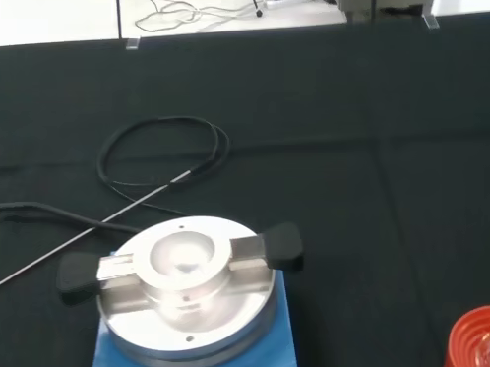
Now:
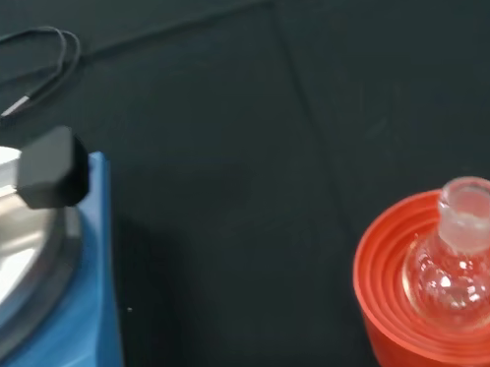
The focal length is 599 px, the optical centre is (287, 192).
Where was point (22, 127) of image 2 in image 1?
[185, 193]
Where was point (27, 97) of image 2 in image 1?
[189, 172]
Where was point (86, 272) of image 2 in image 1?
[278, 311]
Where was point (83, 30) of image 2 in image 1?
[228, 127]
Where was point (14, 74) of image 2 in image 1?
[176, 151]
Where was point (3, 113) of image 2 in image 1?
[172, 180]
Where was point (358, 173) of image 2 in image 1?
[435, 280]
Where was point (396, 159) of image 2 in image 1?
[461, 276]
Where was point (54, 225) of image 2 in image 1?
[272, 280]
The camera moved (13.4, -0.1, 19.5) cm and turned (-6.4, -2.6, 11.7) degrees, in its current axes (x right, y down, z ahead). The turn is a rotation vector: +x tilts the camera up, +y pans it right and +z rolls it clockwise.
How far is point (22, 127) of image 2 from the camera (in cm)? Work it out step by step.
In image 1: (185, 193)
Lens distortion: small
With the camera's turn undone = (185, 193) rotated by (6.4, 2.6, -11.7) degrees = (208, 144)
Parallax in x = 208 - 22 = 186 px
Pixels from centre = 208 - 287 = -79 px
Depth = (focal length * move right - pixels from centre * move ahead) / parallax = (599 * 13.4 - (-79) * 19.5) / 186 = (8026.6 - (-1540.5)) / 186 = 9567.1 / 186 = 51.4 cm
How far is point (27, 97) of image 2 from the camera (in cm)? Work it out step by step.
In image 1: (189, 172)
Lens distortion: small
With the camera's turn undone = (189, 172) rotated by (6.4, 2.6, -11.7) degrees = (207, 123)
Parallax in x = 207 - 27 = 180 px
Pixels from centre = 207 - 287 = -80 px
Depth = (focal length * move right - pixels from centre * move ahead) / parallax = (599 * 13.4 - (-80) * 19.5) / 180 = (8026.6 - (-1560)) / 180 = 9586.6 / 180 = 53.3 cm
